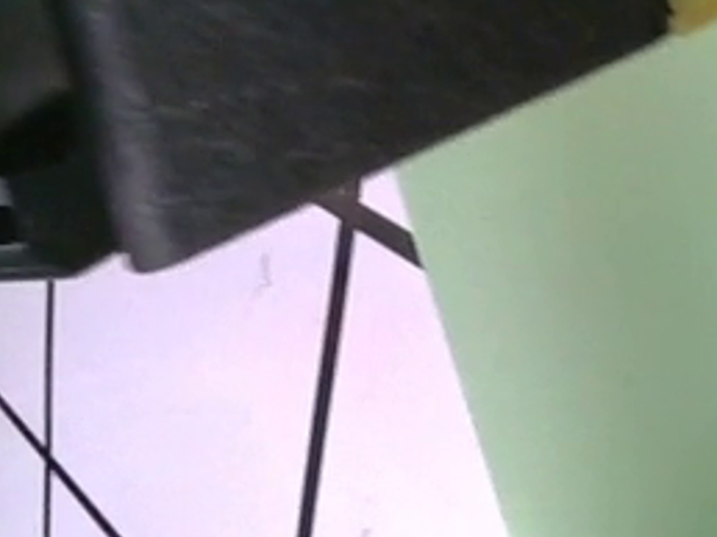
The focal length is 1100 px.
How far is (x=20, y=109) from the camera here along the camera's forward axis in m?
0.08

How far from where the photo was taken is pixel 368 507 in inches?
6.42

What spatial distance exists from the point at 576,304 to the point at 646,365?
1.2 centimetres

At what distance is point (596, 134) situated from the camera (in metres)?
0.12

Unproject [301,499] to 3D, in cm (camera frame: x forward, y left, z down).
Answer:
(17.8, 0.9, 3.7)

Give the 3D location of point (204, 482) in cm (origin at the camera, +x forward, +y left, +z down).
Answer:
(20.3, 2.8, 3.9)

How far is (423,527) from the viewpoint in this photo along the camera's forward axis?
0.502 ft

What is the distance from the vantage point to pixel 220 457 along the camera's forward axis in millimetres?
197

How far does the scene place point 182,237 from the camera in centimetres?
6.5

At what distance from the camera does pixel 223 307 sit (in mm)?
189

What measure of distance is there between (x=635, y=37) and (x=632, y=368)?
0.06 meters

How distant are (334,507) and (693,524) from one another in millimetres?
72

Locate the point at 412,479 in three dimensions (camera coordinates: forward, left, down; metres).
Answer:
(0.153, -0.008, 0.030)

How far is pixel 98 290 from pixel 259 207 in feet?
0.56

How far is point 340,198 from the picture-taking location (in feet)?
0.52

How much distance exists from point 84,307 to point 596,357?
5.52 inches

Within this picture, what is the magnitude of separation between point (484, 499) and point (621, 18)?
0.309ft

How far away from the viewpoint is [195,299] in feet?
0.65
